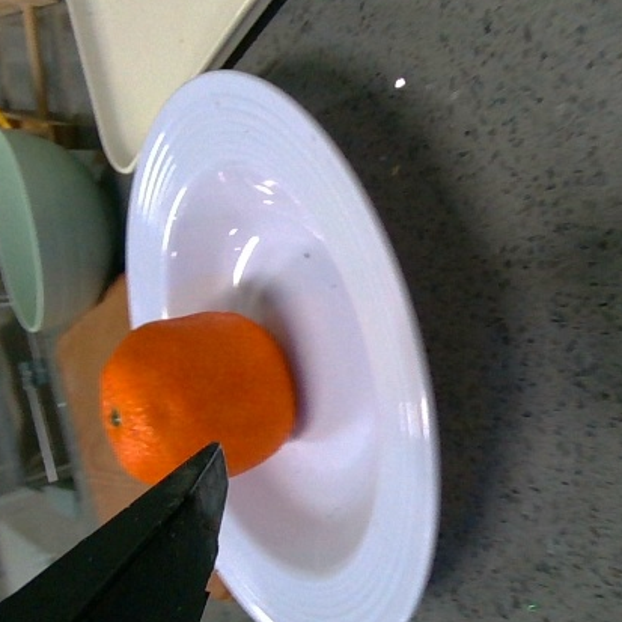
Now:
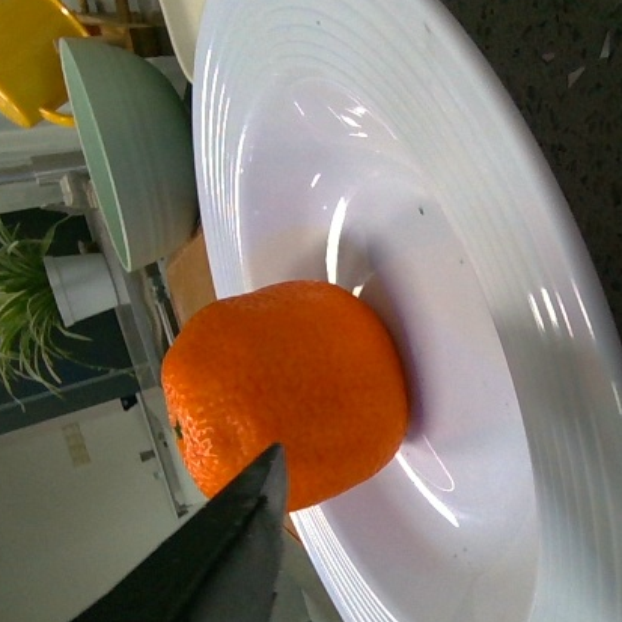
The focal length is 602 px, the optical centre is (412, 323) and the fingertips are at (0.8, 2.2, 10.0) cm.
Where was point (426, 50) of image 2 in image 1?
[315, 147]
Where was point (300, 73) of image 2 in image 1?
[228, 160]
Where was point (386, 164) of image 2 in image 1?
[284, 222]
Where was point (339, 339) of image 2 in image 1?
[245, 347]
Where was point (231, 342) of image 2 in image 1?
[166, 345]
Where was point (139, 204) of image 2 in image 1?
[57, 266]
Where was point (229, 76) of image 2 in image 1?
[172, 160]
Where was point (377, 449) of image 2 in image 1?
[271, 429]
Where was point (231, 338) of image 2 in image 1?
[166, 342]
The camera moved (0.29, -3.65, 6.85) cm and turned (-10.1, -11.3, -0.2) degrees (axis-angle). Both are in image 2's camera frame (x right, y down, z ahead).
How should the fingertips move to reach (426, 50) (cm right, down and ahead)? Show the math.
Match in image 1: (315, 147)
Lens distortion: small, but the shift is too small to rely on once the turn is undone
Depth: about 8.0 cm
Right of the camera = (x - centre x) * depth / focal length = (426 - 412) * 8.0 / 602 = 0.2 cm
Down from the camera = (y - centre y) * depth / focal length = (50 - 323) * 8.0 / 602 = -3.6 cm
From the fingertips = (right, down, depth) - fingertips = (0.2, -3.6, 8.0) - (0.8, 2.2, 10.0) = (-0.6, -5.8, -2.0) cm
If I closed now, would that point be between the fingertips? no
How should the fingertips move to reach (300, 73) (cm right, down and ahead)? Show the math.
Match in image 1: (228, 160)
Lens distortion: small
Without the rotation = (228, 160) rotated by (10.1, 11.3, 0.2) degrees = (345, 48)
Disparity in x = 345 - 300 = 45 px
Pixels from centre = 345 - 412 = -67 px
Depth = (focal length * move right - pixels from centre * move ahead) / disparity = (602 * 0.29 - (-67) * 6.85) / 45 = (174.58 - (-458.95)) / 45 = 633.53 / 45 = 14.1 cm
Right of the camera = (x - centre x) * depth / focal length = (300 - 412) * 14.1 / 602 = -2.6 cm
Down from the camera = (y - centre y) * depth / focal length = (73 - 323) * 14.1 / 602 = -5.9 cm
From the fingertips = (right, down, depth) - fingertips = (-2.6, -5.9, 14.1) - (0.8, 2.2, 10.0) = (-3.4, -8.1, 4.1) cm
If I closed now, would that point be between the fingertips? no
